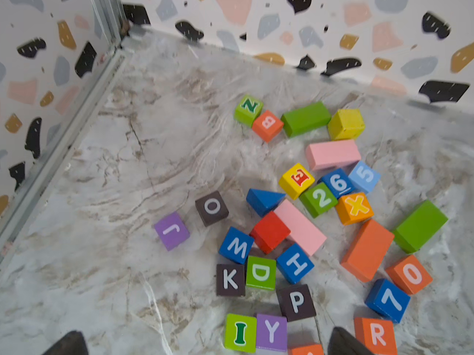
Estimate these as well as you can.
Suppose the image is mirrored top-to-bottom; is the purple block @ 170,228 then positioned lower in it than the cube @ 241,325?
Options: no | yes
yes

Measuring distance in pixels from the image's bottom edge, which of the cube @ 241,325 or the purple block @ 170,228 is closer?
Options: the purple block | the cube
the cube

